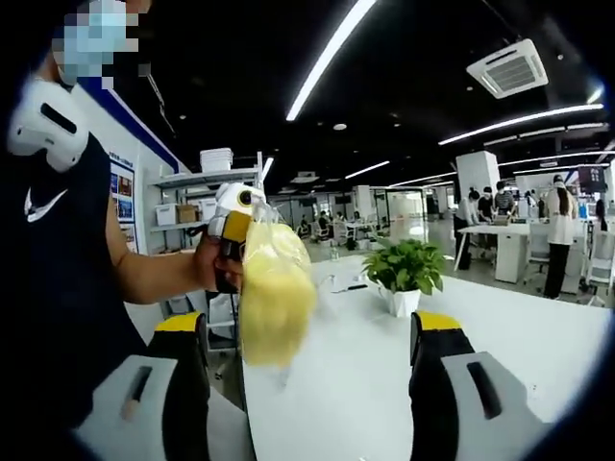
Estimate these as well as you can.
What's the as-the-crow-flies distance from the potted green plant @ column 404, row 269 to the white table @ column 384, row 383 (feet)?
about 1.3 ft
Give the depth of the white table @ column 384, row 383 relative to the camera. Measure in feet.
about 1.3 ft
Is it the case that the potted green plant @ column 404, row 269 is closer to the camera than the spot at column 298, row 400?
nope
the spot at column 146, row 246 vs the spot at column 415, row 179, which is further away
the spot at column 415, row 179
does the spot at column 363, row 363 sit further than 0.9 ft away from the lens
yep
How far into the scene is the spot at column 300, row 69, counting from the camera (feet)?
about 5.8 ft
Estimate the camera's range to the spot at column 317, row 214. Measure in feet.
about 20.0 ft
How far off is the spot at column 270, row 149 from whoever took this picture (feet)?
about 13.2 ft
